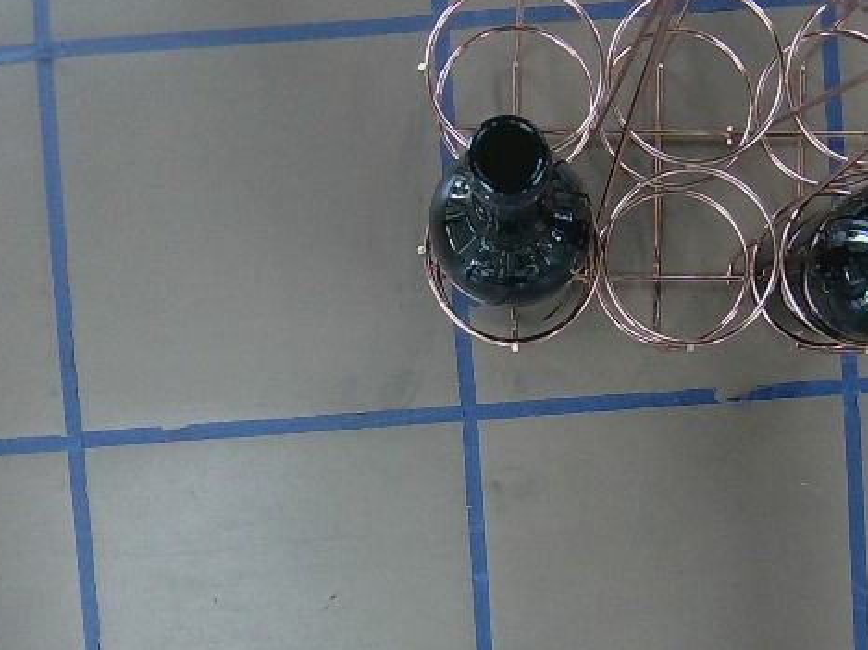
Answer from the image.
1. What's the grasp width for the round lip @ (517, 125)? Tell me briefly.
Something like 25 millimeters.
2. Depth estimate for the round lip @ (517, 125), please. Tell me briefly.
Looks like 273 millimeters.
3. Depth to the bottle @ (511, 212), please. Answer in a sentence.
It's 299 millimeters away.
